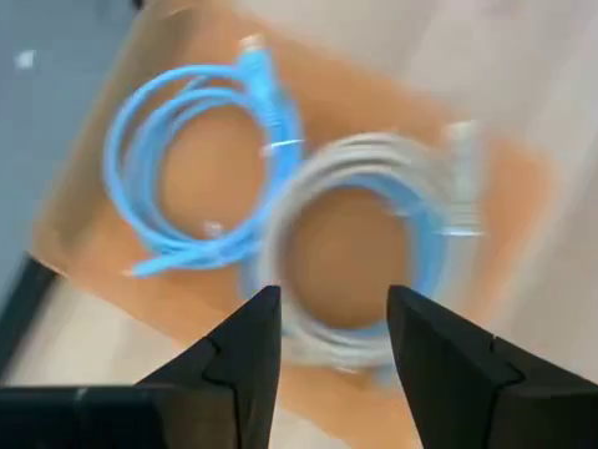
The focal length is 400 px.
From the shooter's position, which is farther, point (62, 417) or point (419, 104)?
point (419, 104)

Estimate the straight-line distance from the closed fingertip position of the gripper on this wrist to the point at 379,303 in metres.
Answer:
0.173

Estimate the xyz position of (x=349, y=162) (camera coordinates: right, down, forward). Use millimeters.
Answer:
(33, -40, 263)

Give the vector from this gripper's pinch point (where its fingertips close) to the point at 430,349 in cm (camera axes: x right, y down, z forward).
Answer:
(1.7, 0.4, -3.1)

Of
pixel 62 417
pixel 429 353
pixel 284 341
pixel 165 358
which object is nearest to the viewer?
pixel 62 417

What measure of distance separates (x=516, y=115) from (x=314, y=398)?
23.9 cm

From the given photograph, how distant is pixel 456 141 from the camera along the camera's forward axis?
10.85 inches

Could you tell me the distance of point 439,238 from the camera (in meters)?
0.254

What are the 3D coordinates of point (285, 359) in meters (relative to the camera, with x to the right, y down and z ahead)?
(-0.009, 0.092, 0.273)

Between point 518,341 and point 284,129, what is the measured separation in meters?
0.209

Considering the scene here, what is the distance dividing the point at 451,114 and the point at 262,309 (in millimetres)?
242

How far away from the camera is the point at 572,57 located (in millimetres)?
272

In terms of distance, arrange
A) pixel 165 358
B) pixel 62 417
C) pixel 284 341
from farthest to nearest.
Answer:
pixel 165 358, pixel 284 341, pixel 62 417

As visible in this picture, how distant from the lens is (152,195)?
28.8cm

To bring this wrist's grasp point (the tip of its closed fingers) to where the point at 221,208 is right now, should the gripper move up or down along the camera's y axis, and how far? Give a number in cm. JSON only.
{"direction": "up", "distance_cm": 3.1}

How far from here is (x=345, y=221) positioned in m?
0.279

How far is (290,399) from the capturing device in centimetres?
28.1

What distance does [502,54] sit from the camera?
0.277 metres

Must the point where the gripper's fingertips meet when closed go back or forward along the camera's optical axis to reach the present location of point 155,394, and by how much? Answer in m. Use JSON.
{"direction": "back", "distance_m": 0.074}

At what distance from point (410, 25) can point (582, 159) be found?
147 mm

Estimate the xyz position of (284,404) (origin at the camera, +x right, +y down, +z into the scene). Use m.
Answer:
(-0.010, 0.126, 0.281)

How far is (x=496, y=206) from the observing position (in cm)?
27.3

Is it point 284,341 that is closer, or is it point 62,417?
point 62,417

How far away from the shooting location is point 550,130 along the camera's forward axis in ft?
0.892

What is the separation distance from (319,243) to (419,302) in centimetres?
18.9

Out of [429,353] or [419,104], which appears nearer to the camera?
[429,353]

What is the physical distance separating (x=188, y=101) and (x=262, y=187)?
80 mm
